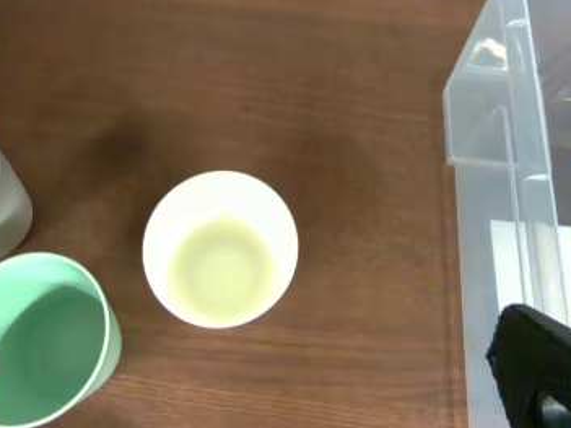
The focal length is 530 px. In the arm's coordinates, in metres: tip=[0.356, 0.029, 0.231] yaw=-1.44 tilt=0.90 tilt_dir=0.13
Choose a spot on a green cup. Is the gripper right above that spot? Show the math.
Green cup: pixel (38, 301)
Where the gripper would land: (241, 379)
Error right in the picture ~ -0.119 m
Error up in the picture ~ 0.040 m
Picture right, in the arm's axes = (cos(yaw), sin(yaw)) = (cos(-1.44), sin(-1.44)) = (0.130, -0.991)
Picture up, in the arm's axes = (-sin(yaw), cos(yaw)) = (0.991, 0.130)
Move = error right * picture right + error up * picture up = -0.119 * (0.130, -0.991) + 0.040 * (0.991, 0.130) = (0.024, 0.123) m
New position = tip + move = (0.356, 0.029) + (0.024, 0.123) = (0.380, 0.152) m
Length of the move = sqrt(0.024**2 + 0.123**2) = 0.125 m
Lined up (within 0.02 m)? 0.125 >= 0.02, so no
